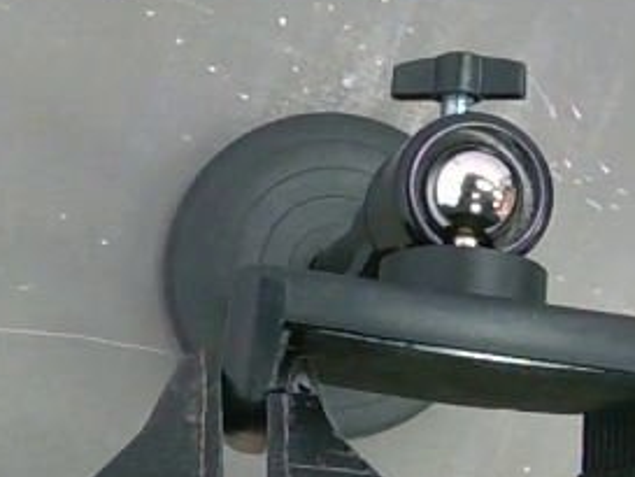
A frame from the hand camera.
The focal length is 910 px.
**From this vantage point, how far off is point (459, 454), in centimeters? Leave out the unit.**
32.2

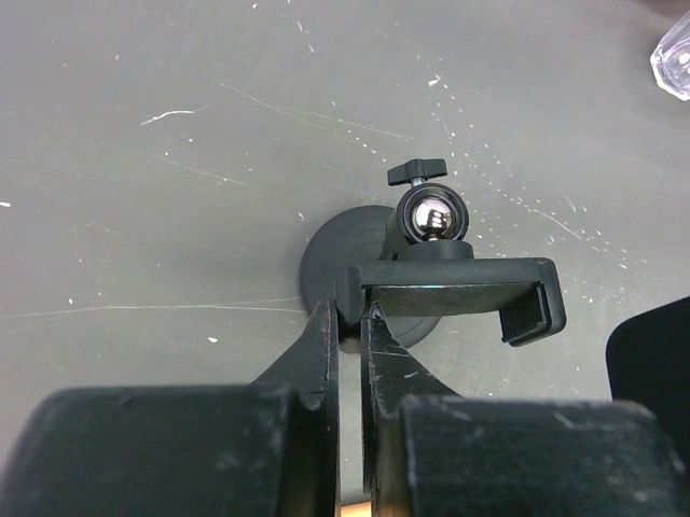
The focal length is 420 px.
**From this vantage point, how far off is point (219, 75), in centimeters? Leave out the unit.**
34.0

